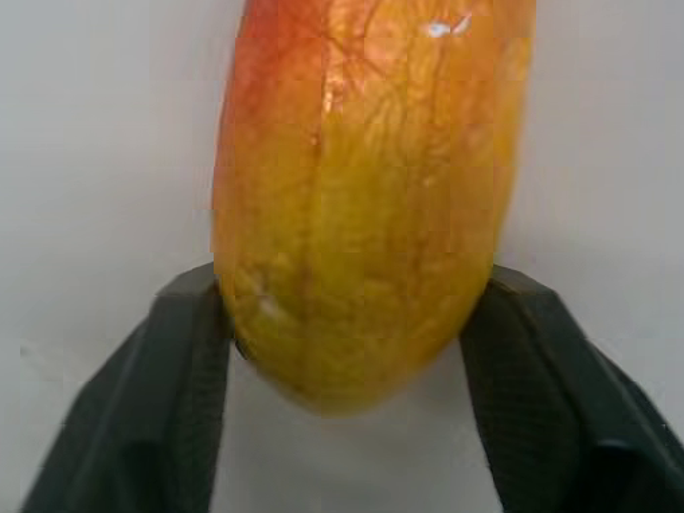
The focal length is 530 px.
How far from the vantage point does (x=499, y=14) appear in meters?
0.07

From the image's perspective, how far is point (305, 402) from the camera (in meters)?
0.08

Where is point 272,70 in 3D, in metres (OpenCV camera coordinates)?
(-0.009, -0.023, 0.064)

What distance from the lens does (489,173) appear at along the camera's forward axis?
0.228ft

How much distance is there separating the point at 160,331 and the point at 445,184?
0.04 m

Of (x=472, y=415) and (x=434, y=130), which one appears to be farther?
(x=472, y=415)

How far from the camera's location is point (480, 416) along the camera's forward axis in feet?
0.28

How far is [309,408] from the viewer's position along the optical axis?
8.0cm

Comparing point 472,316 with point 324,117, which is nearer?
point 324,117

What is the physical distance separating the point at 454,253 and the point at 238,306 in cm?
3.0

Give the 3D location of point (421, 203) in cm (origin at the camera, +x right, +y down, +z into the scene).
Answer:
(1.0, -0.7, 6.6)

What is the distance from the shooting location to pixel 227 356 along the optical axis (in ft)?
0.28

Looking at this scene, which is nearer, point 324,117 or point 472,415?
point 324,117

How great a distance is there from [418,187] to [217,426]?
4.5cm

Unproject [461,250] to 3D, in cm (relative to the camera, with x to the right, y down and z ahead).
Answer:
(1.6, -0.1, 7.1)

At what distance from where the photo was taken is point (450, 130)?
0.07m

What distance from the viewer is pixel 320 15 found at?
0.201ft

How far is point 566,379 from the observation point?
0.209 ft

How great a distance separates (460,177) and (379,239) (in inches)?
0.51
